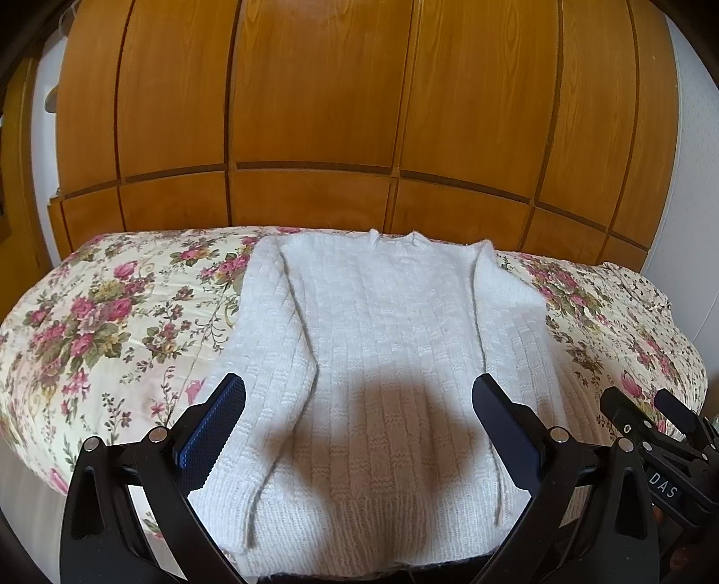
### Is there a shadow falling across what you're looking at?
Yes, a soft dark shadow falls on the lower middle part of the white knit.

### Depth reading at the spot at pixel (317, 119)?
50.2 centimeters

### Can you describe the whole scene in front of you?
A white knitted sweater is laid out on a surface covered with cream fabric printed with pink flowers. Behind it is a panel of warm brown wood divided by darker lines, with pale wall at the sides. Black gripper fingers reach in from the bottom of the view, and another black gripper marked 'DAS' is at the right.

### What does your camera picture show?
It shows a white knitted sweater spread on a floral-covered surface in front of brown wooden panels, with black grippers in the foreground.

